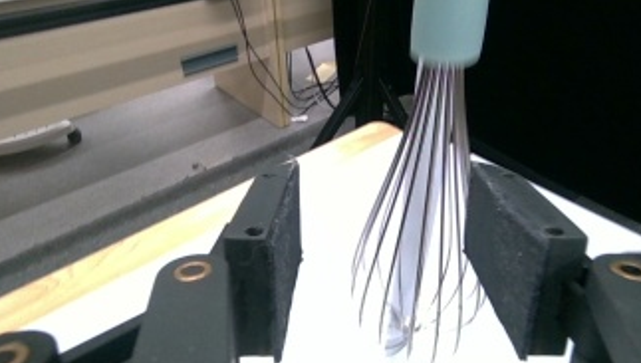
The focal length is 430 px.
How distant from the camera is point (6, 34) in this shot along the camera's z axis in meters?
0.847

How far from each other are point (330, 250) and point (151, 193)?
3.992ft

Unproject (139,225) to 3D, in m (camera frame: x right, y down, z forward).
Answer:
(-0.579, 0.140, 1.414)

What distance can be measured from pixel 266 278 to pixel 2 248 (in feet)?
5.246

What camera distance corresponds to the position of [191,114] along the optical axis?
1972mm

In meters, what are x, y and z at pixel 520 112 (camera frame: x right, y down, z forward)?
(0.588, -0.204, 1.231)

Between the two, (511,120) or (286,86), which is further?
(286,86)

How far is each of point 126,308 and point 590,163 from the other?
3.895ft

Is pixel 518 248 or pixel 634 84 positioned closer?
pixel 518 248

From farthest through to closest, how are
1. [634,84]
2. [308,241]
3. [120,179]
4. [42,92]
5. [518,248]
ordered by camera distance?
[120,179]
[42,92]
[634,84]
[308,241]
[518,248]

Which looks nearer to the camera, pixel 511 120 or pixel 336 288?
pixel 336 288

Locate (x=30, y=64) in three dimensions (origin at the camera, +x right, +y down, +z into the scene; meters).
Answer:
(-0.793, -0.322, 1.203)

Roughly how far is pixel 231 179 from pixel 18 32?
0.826 m

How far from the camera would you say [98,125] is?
1.914 m

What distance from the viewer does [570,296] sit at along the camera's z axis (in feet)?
0.230

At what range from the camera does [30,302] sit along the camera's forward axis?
448 millimetres

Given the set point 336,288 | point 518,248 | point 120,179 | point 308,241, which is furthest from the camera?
point 120,179

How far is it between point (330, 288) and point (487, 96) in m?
1.081

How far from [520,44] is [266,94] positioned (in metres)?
1.020

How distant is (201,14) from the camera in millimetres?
1409

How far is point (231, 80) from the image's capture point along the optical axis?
1.998 m

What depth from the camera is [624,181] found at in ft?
3.589

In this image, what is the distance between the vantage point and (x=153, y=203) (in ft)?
4.897
